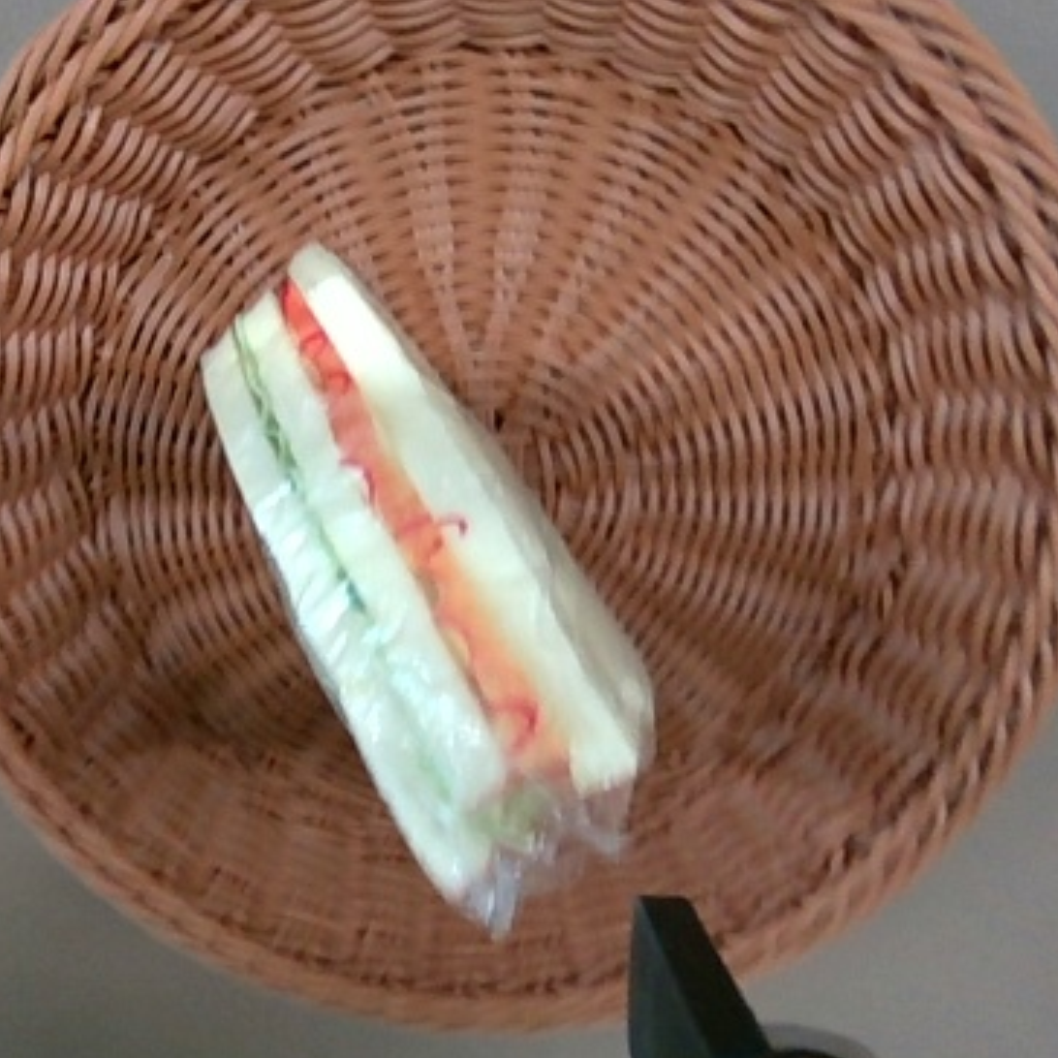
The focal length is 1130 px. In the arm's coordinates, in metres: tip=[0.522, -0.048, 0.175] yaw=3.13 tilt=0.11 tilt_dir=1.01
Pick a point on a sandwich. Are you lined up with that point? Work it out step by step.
Sandwich: pixel (422, 603)
Where the gripper would land: (350, 715)
Gap right in the image ≈ 0.015 m
Gap up in the image ≈ 0.022 m
Image right, in the arm's axes = (cos(yaw), sin(yaw)) = (cos(3.13), sin(3.13)) = (-1.000, 0.012)
Image up, in the arm's axes = (-sin(yaw), cos(yaw)) = (-0.012, -1.000)
Move = gap right × image right + gap up × image up = 0.015 × (-1.000, 0.012) + 0.022 × (-0.012, -1.000) = (-0.015, -0.022) m
Goal = tip + move = (0.522, -0.048) + (-0.015, -0.022) = (0.507, -0.070) m
Length of the move = √((-0.015)² + (-0.022)²) = 0.027 m
Lined up (within 0.02 m)? 0.027 ≥ 0.02, so no
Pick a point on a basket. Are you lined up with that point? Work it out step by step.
Basket: pixel (850, 274)
Where the gripper would land: (350, 715)
Gap right in the image ≈ 0.123 m
Gap up in the image ≈ 0.085 m
Image right, in the arm's axes = (cos(yaw), sin(yaw)) = (cos(3.13), sin(3.13)) = (-1.000, 0.012)
Image up, in the arm's axes = (-sin(yaw), cos(yaw)) = (-0.012, -1.000)
Move = gap right × image right + gap up × image up = 0.123 × (-1.000, 0.012) + 0.085 × (-0.012, -1.000) = (-0.124, -0.084) m
Goal = tip + move = (0.522, -0.048) + (-0.124, -0.084) = (0.398, -0.132) m
Length of the move = √((-0.124)² + (-0.084)²) = 0.150 m
Lined up (within 0.02 m)? 0.150 ≥ 0.02, so no
